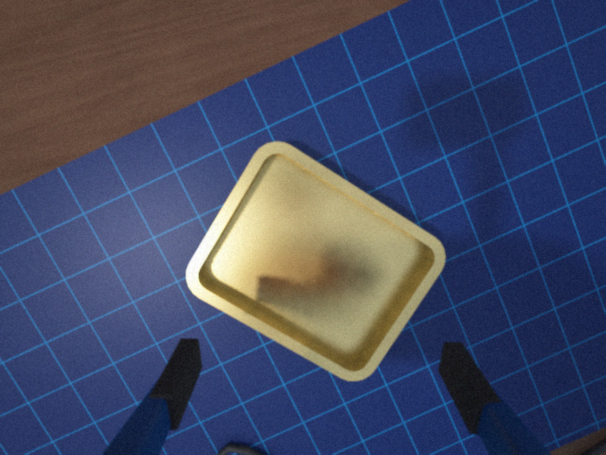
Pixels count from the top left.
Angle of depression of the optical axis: 83 deg
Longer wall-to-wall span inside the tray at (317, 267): 9.4 cm
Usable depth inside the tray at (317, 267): 1.0 cm
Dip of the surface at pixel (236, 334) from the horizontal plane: 0 deg
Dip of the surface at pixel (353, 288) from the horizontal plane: 0 deg
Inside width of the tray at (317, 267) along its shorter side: 7.3 cm
